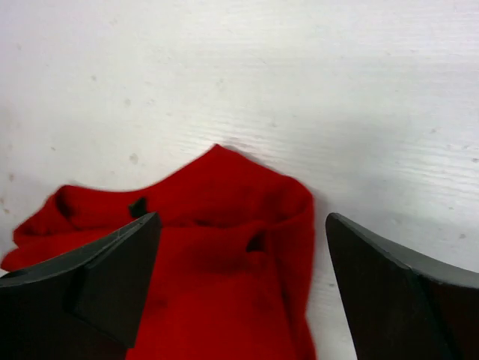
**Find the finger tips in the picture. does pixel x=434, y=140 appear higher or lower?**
higher

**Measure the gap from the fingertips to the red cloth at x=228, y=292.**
approx. 7.9 centimetres

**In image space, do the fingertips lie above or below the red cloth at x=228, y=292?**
above

